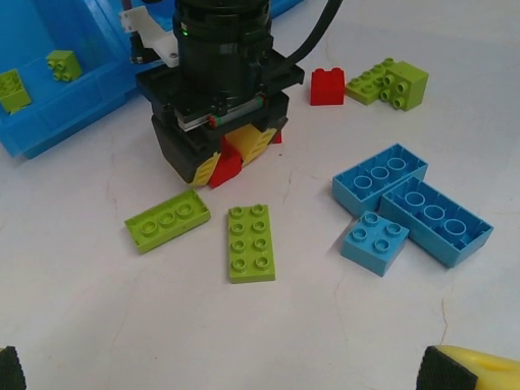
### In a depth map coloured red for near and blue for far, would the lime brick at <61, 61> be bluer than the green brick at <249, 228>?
Yes.

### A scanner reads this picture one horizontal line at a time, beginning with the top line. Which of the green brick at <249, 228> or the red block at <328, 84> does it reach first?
The red block.

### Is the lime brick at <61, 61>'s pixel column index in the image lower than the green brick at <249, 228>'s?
Yes.

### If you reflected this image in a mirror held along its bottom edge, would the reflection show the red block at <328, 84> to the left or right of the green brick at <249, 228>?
Right.

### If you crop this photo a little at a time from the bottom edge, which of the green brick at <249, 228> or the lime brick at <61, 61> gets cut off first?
The green brick.

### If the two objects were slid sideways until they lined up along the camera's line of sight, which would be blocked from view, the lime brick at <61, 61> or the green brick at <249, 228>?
The lime brick.

